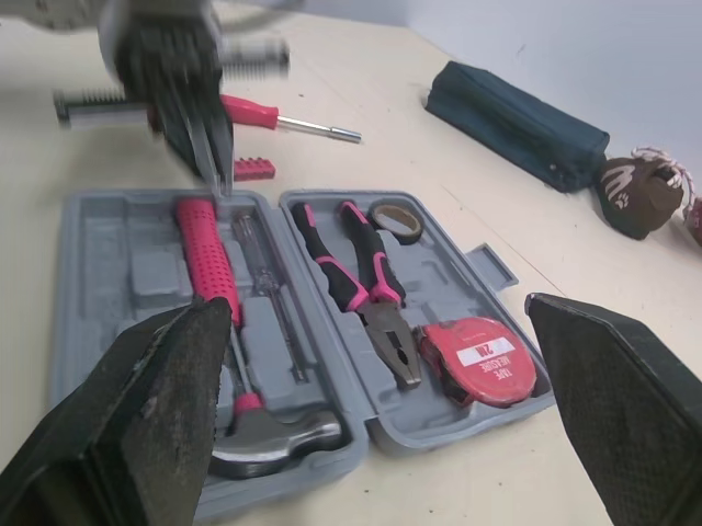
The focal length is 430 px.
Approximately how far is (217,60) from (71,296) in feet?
0.45

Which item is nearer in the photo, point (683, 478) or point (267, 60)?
point (683, 478)

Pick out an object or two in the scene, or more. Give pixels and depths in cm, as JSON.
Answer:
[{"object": "tool case", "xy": [104, 209], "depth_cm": 24.4}]

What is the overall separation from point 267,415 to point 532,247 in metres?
0.30

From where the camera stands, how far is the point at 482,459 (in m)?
0.21

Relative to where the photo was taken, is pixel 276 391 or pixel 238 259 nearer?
pixel 276 391

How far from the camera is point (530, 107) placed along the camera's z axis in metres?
0.55

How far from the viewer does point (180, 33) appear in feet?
0.69

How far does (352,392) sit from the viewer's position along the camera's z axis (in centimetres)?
19.8

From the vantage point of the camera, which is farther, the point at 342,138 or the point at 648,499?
the point at 342,138

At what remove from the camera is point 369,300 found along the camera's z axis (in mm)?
251

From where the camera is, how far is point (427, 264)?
297 millimetres

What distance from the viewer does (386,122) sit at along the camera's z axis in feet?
1.64

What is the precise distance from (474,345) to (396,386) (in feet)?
0.17

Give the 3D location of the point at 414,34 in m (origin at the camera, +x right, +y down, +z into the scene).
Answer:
(0.123, -0.470, 0.878)

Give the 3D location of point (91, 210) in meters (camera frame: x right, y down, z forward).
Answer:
(-0.150, -0.030, 0.242)

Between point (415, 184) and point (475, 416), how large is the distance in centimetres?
24.7

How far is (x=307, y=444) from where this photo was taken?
0.582 ft
